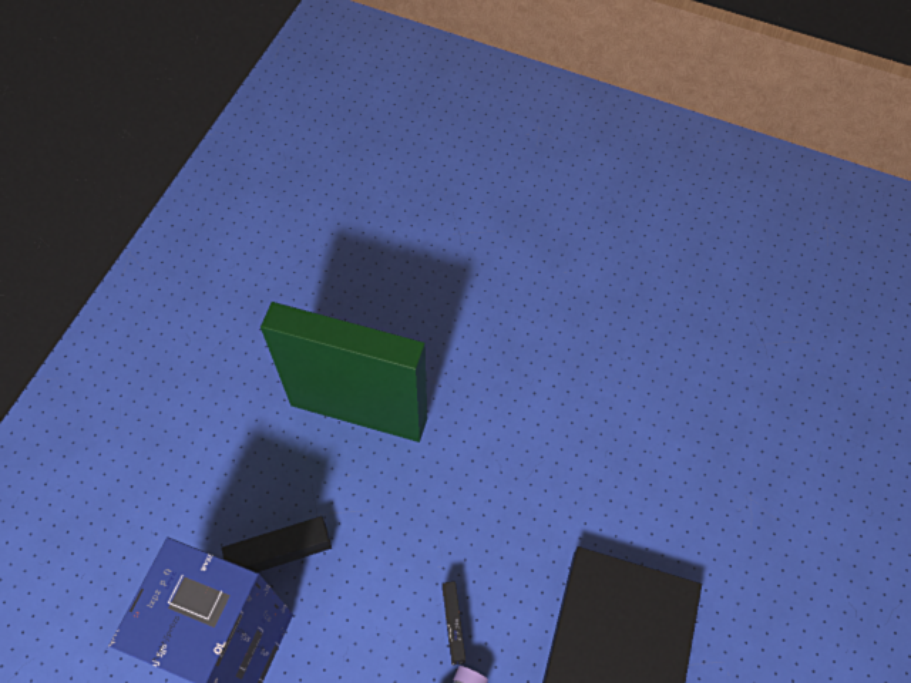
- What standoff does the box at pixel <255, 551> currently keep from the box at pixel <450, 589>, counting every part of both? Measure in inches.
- About 4.7 inches.
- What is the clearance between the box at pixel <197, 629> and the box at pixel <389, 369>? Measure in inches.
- About 8.0 inches.
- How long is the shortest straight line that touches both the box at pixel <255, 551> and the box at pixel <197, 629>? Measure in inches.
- About 0.4 inches.
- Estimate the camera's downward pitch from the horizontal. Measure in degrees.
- About 63°.
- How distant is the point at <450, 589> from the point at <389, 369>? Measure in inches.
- About 8.9 inches.
